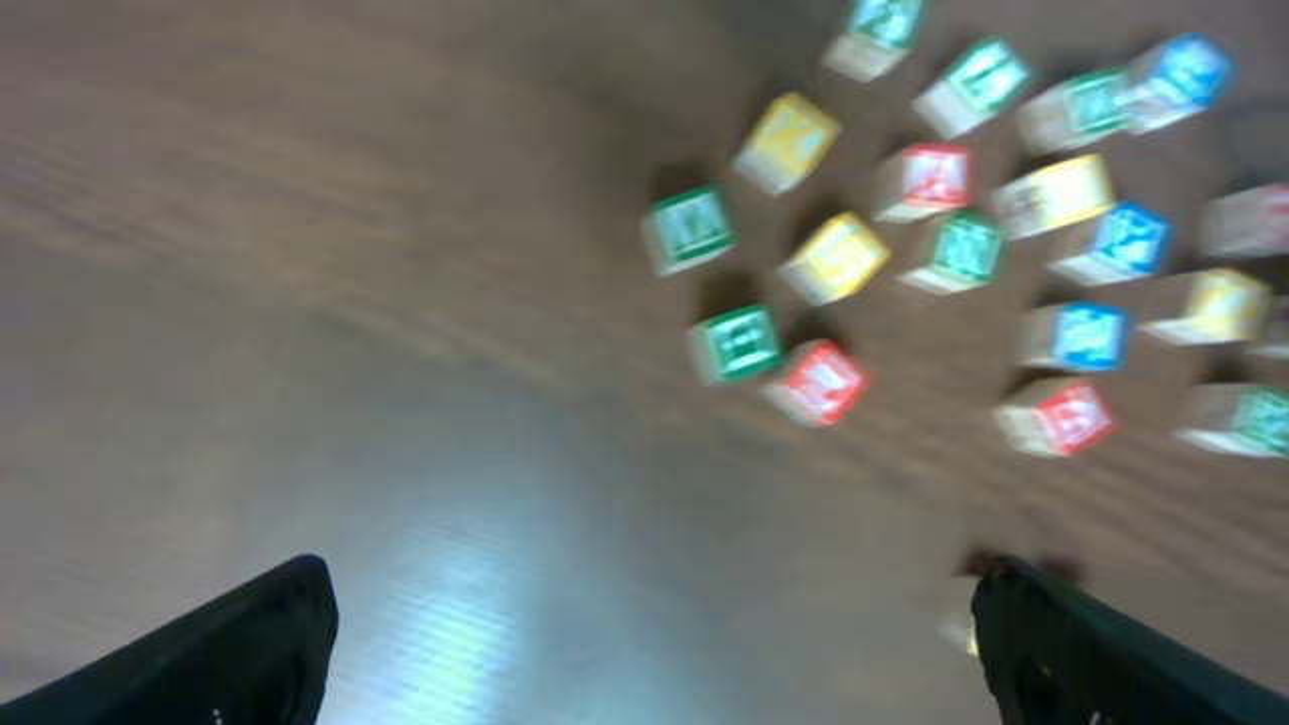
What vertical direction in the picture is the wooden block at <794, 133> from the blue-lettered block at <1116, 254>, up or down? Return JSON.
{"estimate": "up"}
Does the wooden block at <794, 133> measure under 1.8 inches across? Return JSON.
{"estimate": true}
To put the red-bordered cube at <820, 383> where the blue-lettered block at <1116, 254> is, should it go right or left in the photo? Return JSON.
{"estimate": "right"}
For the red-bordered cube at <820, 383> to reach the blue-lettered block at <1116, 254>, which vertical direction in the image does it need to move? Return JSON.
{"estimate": "up"}
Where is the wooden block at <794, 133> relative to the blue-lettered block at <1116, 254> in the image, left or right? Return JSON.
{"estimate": "left"}
